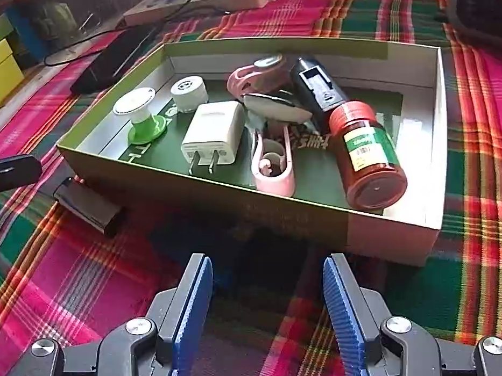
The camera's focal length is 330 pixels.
Edge to edge, how wide is the red-capped bottle at [373, 176]? Reply in plain English. Answer: The true width of the red-capped bottle at [373, 176] is 2.9 centimeters.
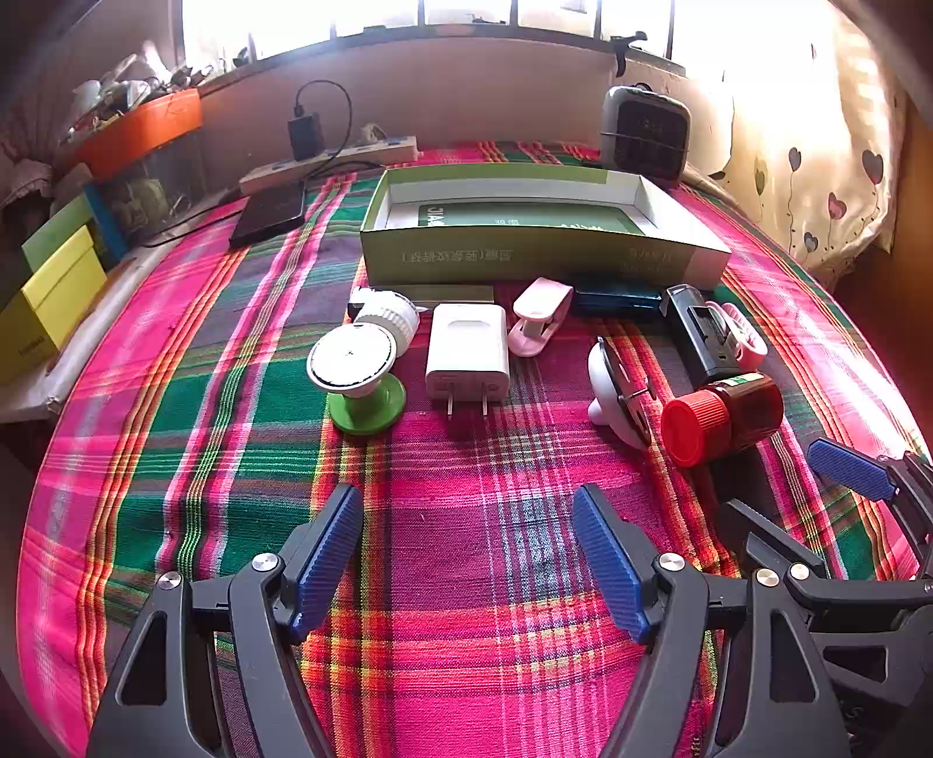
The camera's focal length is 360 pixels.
Edge to edge, how wide is the white charger at [467, 354]? Reply in plain English. Answer: The true width of the white charger at [467, 354] is 3.2 centimeters.
